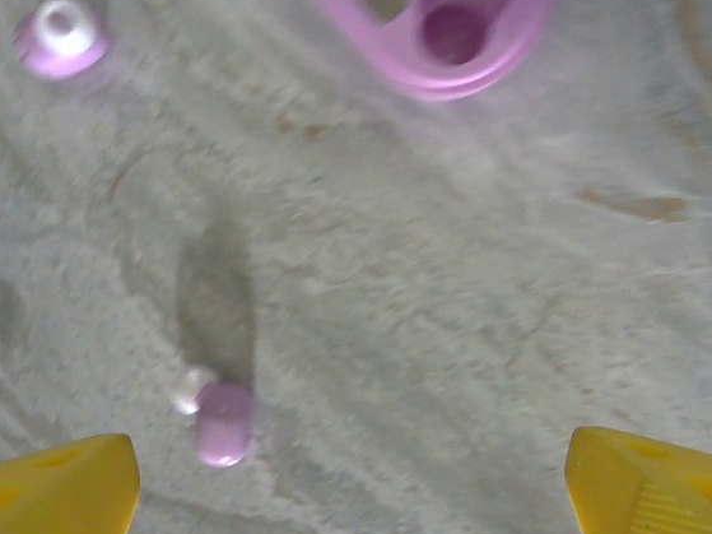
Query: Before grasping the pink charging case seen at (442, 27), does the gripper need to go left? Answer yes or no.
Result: No
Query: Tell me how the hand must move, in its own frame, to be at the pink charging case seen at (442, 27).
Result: 0.7 inches to the right / 2.9 inches up / 1.6 inches forward
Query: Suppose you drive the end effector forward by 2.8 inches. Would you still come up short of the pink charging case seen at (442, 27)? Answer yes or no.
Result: No
